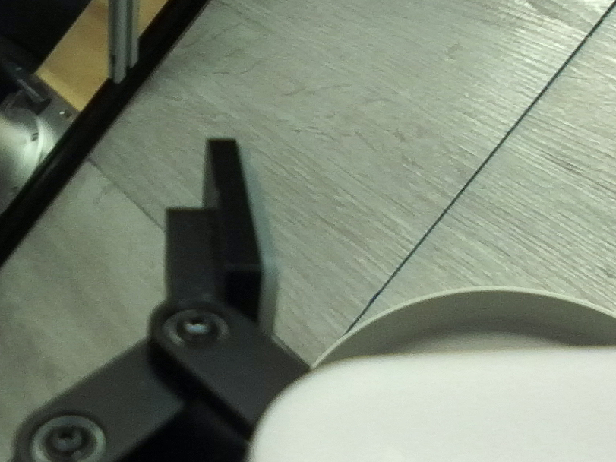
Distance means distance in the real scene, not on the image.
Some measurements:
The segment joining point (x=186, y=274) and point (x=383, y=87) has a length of 47.0 centimetres.
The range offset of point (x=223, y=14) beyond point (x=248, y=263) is 56.9 centimetres.
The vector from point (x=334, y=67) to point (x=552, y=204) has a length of 19.0 centimetres.
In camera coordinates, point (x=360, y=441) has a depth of 7.7 centimetres.
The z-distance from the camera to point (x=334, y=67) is 60.0 centimetres.
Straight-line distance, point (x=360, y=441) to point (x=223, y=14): 64.1 centimetres.
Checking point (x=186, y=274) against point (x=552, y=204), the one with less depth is point (x=186, y=274).
